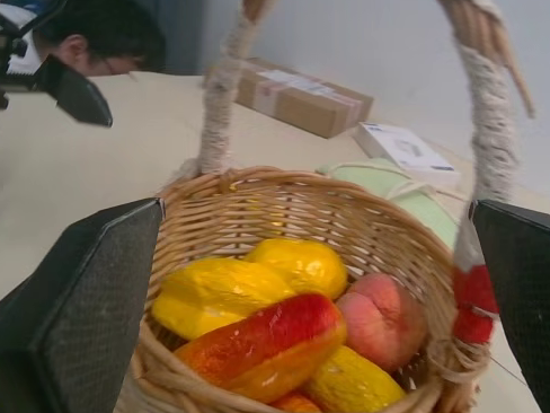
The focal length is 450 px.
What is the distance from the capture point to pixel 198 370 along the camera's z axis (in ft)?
0.71

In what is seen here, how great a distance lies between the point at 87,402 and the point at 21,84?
0.959 ft

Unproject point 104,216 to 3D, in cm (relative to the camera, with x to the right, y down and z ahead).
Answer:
(-3.0, 0.2, 7.9)

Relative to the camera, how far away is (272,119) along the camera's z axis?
0.77m

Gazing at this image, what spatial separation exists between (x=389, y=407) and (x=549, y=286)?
11.0 centimetres

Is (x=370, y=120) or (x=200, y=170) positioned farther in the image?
(x=370, y=120)

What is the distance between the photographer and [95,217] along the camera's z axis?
7.8 cm

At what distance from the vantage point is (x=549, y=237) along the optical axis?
0.237 ft

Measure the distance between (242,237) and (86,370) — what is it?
0.27 metres

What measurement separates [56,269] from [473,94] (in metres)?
0.13

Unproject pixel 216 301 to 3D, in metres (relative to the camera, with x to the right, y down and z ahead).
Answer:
(-0.035, 0.057, 0.271)

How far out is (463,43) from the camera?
0.14 m

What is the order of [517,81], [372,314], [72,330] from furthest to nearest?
1. [372,314]
2. [517,81]
3. [72,330]

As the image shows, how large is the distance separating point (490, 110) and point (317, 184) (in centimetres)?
17.7

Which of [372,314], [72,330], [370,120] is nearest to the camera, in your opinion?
[72,330]

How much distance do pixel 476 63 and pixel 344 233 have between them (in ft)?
0.65

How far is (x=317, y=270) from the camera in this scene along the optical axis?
309mm

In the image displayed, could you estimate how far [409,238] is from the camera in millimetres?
298

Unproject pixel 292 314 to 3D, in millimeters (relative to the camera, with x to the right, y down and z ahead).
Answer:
(9, 55, 231)

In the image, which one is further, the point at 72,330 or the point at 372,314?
the point at 372,314

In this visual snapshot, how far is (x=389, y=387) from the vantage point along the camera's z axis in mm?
246

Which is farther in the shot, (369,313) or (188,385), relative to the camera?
(369,313)

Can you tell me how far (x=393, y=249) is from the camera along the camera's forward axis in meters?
0.31
